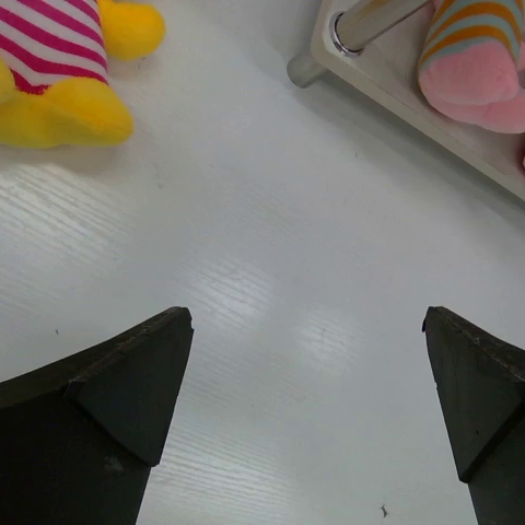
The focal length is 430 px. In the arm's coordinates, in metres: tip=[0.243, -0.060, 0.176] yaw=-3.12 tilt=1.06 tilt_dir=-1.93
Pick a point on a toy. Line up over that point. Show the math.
Toy: at (43, 93)
Where the gripper would land: (178, 305)
Gap right in the picture ~ -0.081 m
Gap up in the picture ~ 0.104 m
Picture right, in the arm's axes = (cos(yaw), sin(yaw)) = (cos(-3.12), sin(-3.12)) = (-1.000, -0.022)
Picture up, in the arm's axes = (-sin(yaw), cos(yaw)) = (0.022, -1.000)
Move = gap right * picture right + gap up * picture up = -0.081 * (-1.000, -0.022) + 0.104 * (0.022, -1.000) = (0.083, -0.102) m
New position = tip + move = (0.243, -0.060) + (0.083, -0.102) = (0.326, -0.162) m
Distance to move = sqrt(0.083**2 + (-0.102)**2) = 0.132 m
Lined up already (within 0.02 m)? 0.132 >= 0.02, so no
